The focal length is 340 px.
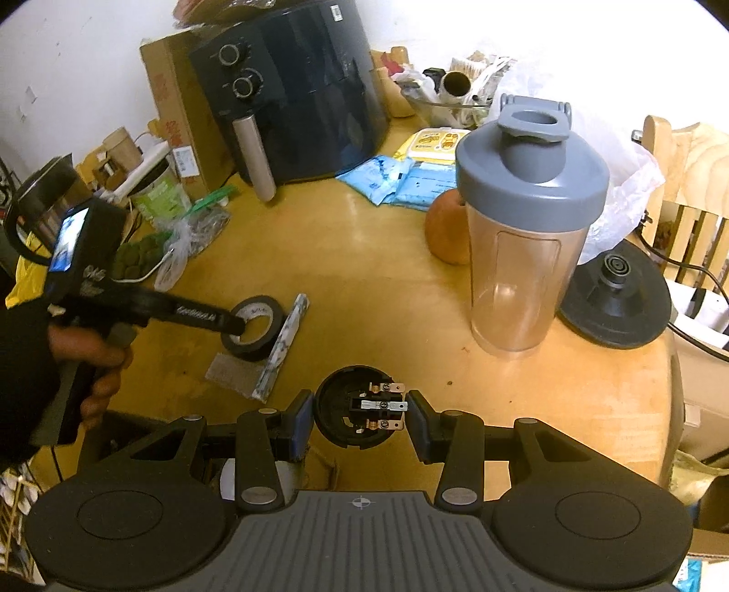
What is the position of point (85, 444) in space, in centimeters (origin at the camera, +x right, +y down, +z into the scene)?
(-25.7, 12.0, 22.6)

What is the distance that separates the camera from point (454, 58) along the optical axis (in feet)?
1.498

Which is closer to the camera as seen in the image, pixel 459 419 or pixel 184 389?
pixel 459 419

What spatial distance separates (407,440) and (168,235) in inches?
19.06

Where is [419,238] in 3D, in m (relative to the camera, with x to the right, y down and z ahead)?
(0.069, -0.090, 0.387)

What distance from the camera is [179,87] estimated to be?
38.9 cm

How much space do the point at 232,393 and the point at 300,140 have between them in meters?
0.365

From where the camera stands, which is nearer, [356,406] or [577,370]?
[356,406]

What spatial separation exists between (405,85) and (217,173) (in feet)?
1.214

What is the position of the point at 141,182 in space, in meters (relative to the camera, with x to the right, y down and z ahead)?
(-0.383, -0.234, 0.477)

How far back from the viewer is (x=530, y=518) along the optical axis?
0.158 ft

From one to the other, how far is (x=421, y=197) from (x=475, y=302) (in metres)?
0.187

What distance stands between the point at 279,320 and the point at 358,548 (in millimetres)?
304

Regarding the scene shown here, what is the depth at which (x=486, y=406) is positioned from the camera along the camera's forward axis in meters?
0.256

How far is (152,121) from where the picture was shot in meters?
0.808

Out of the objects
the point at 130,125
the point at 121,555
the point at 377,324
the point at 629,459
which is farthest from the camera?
the point at 130,125

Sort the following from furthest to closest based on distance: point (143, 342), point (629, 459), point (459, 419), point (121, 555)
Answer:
point (143, 342), point (629, 459), point (459, 419), point (121, 555)

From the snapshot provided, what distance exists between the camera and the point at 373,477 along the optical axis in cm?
24.4

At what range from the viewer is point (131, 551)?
0.034 m

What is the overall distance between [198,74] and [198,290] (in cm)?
34.2

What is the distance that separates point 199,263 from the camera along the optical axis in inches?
18.28

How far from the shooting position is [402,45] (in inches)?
21.77
